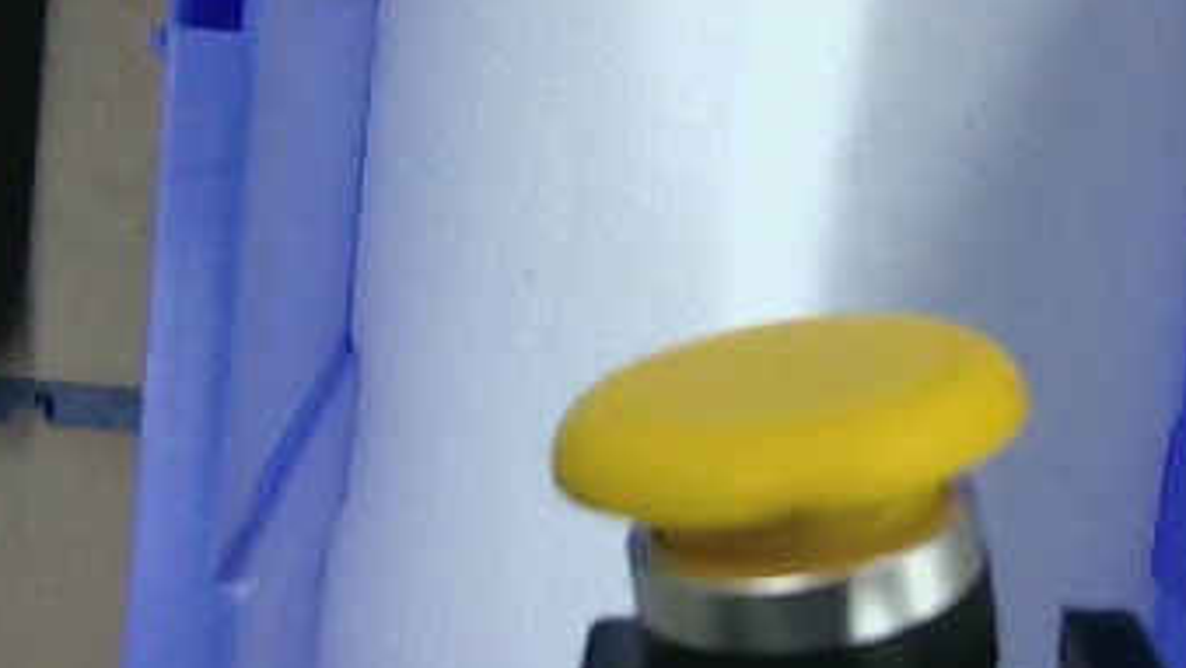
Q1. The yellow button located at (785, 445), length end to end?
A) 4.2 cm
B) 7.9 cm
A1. A)

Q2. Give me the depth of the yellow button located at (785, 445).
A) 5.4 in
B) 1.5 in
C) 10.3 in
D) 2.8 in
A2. A)

